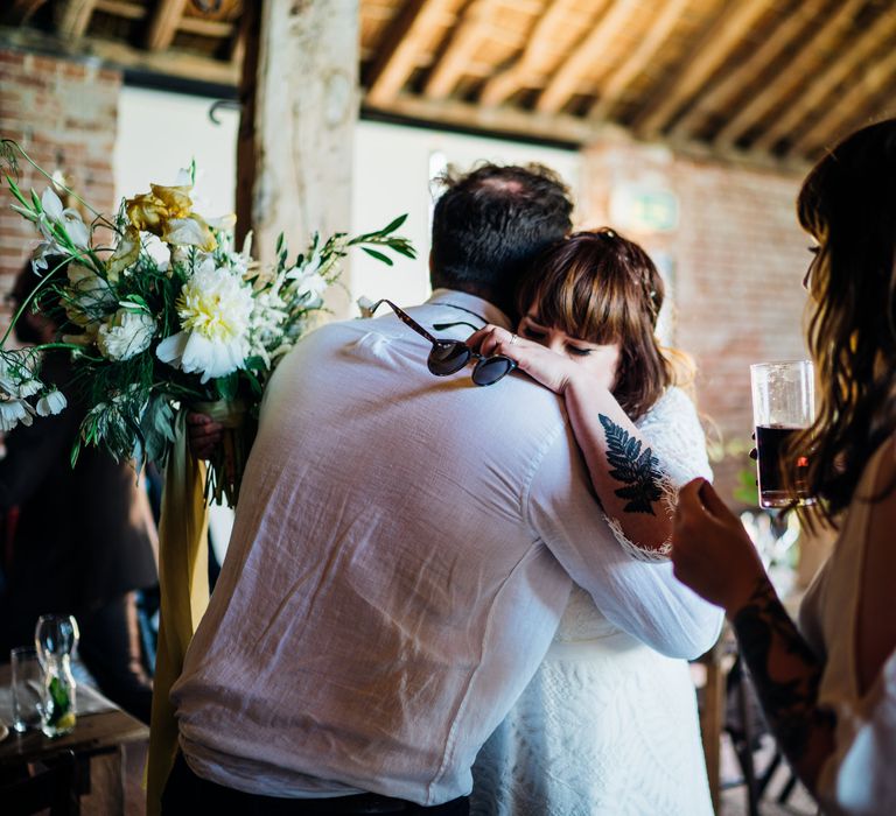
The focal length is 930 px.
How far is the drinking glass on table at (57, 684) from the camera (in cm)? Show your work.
Edges: (57, 614), (57, 737)
True span ≈ 26.9 cm
Span in pixels = 737 − 614 = 123 px
Distance = focal length × true span ÷ span in pixels = 930 × 26.9 ÷ 123 = 203.4 cm
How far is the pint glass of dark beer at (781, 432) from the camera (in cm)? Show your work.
Edges: (781, 362), (789, 506)
True span ≈ 20.3 cm
Span in pixels = √((789 − 781)² + (506 − 362)²) = 144 px
Distance = focal length × true span ÷ span in pixels = 930 × 20.3 ÷ 144 = 131.1 cm
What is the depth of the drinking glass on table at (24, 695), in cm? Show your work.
Edges: (26, 647), (27, 732)
True span ≈ 18.4 cm
Span in pixels = √((27 − 26)² + (732 − 647)²) = 85 px
Distance = focal length × true span ÷ span in pixels = 930 × 18.4 ÷ 85 = 201.3 cm
